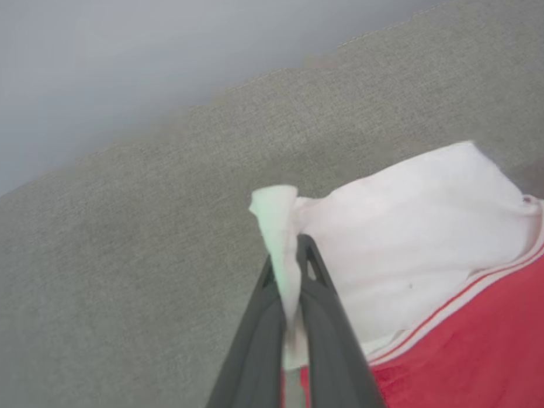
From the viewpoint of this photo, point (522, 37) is 0.229 meters away.
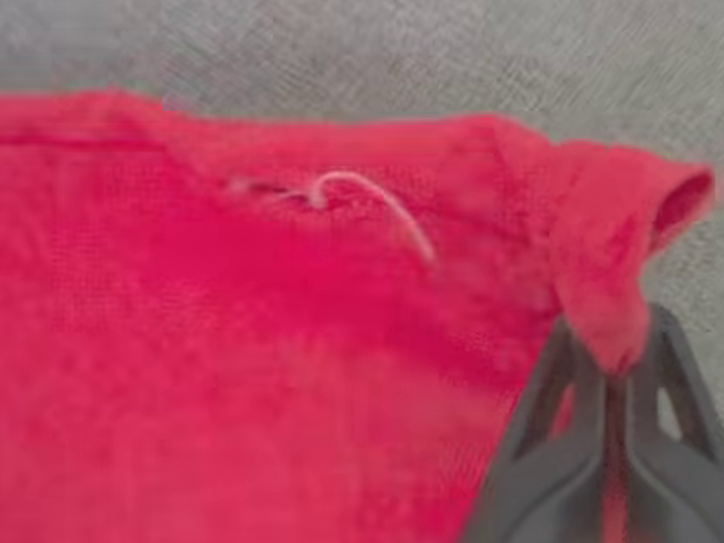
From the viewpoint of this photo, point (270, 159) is 0.183 meters away.
